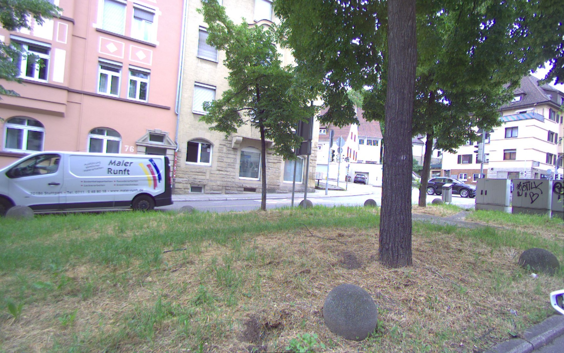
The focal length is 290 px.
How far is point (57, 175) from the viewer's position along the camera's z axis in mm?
8225

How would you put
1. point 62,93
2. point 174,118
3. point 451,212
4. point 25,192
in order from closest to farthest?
1. point 25,192
2. point 451,212
3. point 62,93
4. point 174,118

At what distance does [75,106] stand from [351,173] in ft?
132

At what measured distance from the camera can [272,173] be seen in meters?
19.9

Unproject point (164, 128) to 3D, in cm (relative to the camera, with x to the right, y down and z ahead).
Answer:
(-683, -271, 1646)

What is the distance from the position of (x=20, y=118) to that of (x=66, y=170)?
1229 cm

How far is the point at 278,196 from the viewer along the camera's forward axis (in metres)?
17.4

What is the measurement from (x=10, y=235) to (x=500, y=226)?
10257 millimetres

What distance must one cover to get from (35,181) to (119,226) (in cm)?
463

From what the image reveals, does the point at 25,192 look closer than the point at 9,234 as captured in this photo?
No

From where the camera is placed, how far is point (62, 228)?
17.9 feet

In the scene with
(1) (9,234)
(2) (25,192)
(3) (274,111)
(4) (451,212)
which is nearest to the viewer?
(1) (9,234)

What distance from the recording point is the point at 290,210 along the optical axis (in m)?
8.27

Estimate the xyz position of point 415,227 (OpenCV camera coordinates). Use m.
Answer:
(2.82, 1.01, 6.22)

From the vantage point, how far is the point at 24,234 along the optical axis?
15.6 feet

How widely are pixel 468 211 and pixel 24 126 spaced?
19.9m

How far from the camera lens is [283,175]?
69.5ft

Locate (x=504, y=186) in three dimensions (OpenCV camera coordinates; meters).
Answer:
(9.07, 0.30, 11.92)

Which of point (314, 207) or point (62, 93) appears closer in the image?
point (314, 207)

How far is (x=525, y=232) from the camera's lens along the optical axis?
22.3 ft

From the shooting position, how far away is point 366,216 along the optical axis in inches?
277

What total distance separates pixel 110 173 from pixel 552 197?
50.1 ft
